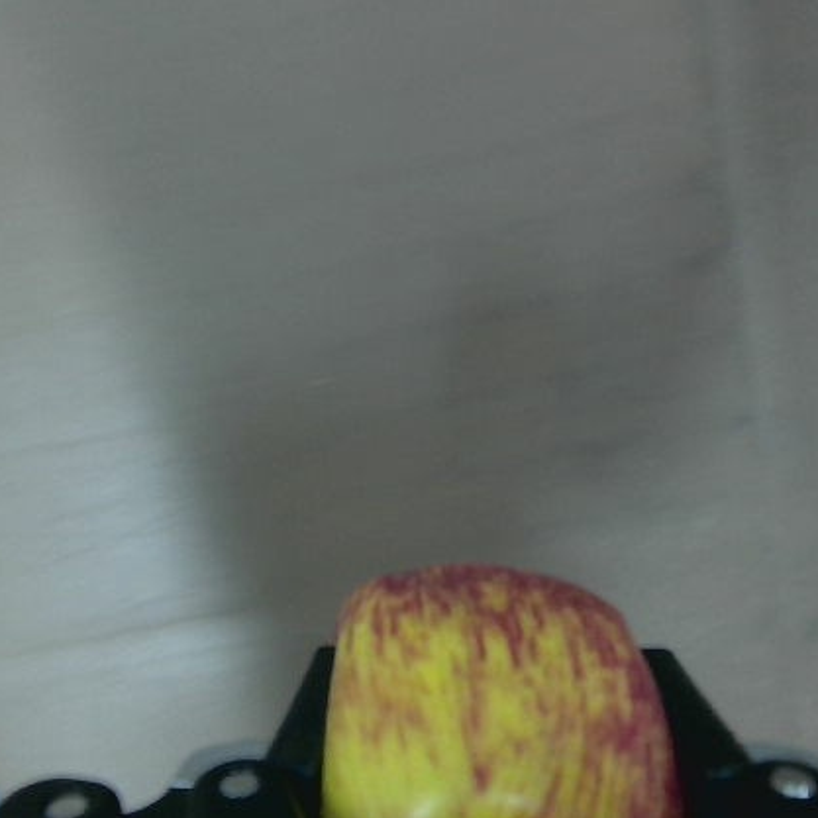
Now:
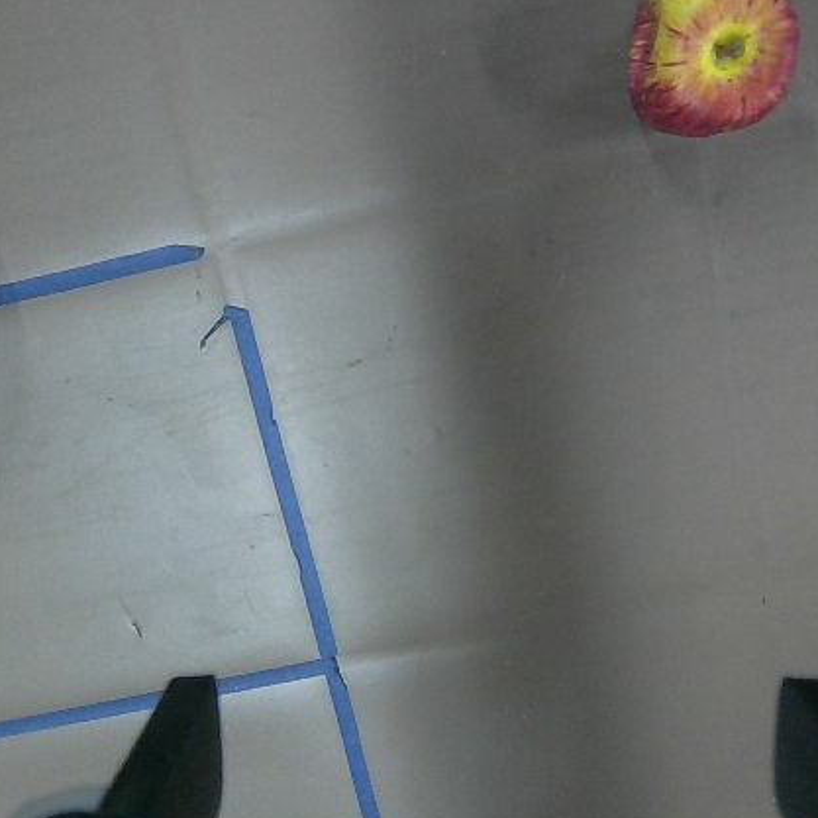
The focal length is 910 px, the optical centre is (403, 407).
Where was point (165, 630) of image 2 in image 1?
out of view
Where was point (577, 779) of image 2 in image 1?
out of view
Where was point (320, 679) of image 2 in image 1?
out of view
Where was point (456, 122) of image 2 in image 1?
[211, 574]
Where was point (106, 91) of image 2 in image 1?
out of view
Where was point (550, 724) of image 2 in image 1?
out of view
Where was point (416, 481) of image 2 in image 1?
out of view
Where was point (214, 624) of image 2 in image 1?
out of view
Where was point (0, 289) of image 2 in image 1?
out of view
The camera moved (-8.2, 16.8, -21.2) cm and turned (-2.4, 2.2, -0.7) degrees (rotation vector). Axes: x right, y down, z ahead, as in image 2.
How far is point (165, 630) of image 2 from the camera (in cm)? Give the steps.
In image 1: out of view, so can't triangulate
Depth ≈ 50.3 cm
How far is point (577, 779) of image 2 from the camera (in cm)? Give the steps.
In image 1: out of view, so can't triangulate
Depth ≈ 52.3 cm
